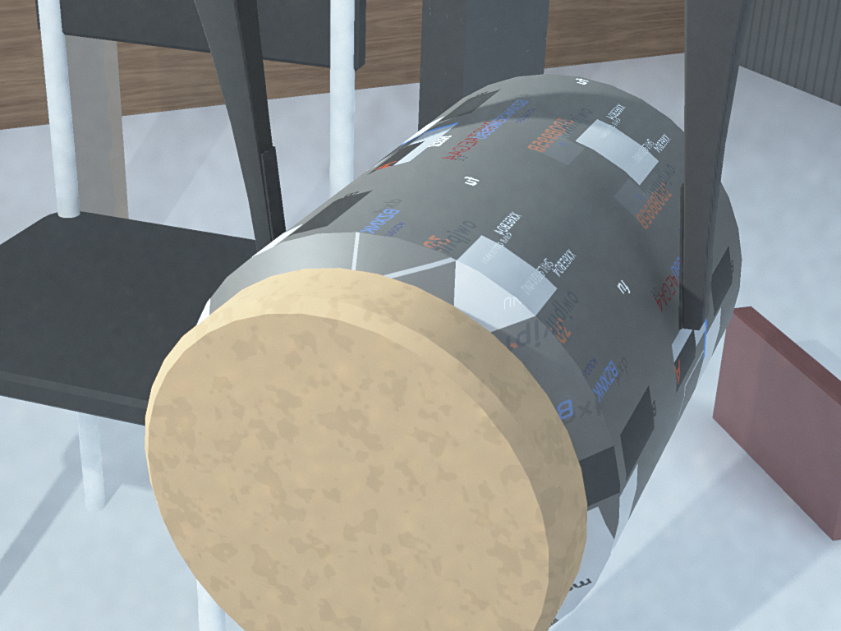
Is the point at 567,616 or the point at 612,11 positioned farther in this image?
the point at 612,11

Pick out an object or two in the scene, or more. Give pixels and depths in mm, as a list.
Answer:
- jar (443,375): 194 mm

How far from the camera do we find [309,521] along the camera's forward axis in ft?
0.715

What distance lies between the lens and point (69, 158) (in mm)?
1675

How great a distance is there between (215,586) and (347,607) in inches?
1.06

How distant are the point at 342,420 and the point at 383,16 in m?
3.682

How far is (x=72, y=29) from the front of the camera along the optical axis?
1601mm

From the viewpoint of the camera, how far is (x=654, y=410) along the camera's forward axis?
0.231 metres

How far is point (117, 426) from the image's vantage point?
83.65 inches

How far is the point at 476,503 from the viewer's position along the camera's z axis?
20.2cm

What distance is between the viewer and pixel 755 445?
2.083m

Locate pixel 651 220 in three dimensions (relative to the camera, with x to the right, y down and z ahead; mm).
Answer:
(44, -18, 251)

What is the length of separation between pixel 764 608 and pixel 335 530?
65.34 inches

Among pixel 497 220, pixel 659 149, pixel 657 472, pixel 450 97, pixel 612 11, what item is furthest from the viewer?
pixel 612 11

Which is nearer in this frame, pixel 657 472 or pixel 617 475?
pixel 617 475

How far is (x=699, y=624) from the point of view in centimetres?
173.0

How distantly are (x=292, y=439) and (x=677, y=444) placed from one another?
197.9 cm

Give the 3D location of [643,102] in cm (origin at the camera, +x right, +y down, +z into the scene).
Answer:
(4.8, -4.6, 28.3)
